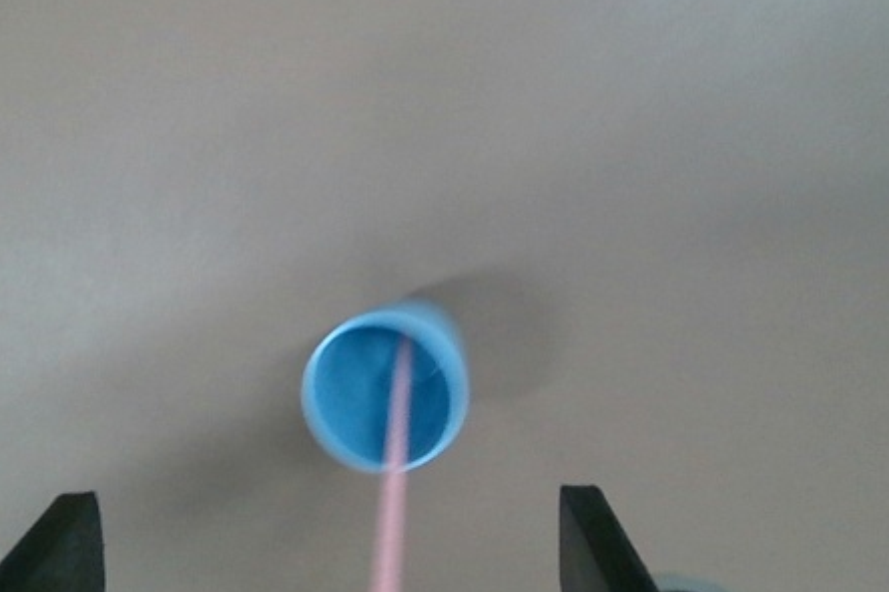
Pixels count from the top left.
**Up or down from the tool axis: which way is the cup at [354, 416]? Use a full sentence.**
In gripper coordinates, the vertical direction toward the cup at [354, 416] is down.

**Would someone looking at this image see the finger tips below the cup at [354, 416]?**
Yes.

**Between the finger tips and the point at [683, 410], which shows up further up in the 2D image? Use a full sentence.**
In the 2D image, the point at [683, 410] appears further up.

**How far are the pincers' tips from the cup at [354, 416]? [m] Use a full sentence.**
Right now, the cup at [354, 416] is 0.276 meters from the gripper tips.

